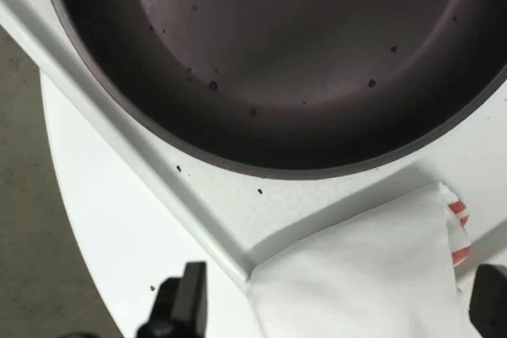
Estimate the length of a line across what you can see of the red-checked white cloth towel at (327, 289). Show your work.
Real size: about 16.7 cm
Edges: (248, 293), (455, 285)
Apparent size = sqrt((455 - 248)^2 + (293 - 285)^2) = 207 px
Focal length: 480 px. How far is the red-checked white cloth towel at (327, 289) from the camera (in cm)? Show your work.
Depth = focal length * real size / apparent size = 480 * 16.7 / 207 = 38.7 cm
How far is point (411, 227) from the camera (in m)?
0.363
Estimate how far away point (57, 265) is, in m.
1.232
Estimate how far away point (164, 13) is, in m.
0.339
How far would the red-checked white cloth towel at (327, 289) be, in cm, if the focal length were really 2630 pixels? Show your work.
Depth = focal length * real size / apparent size = 2630 * 16.7 / 207 = 212.2 cm
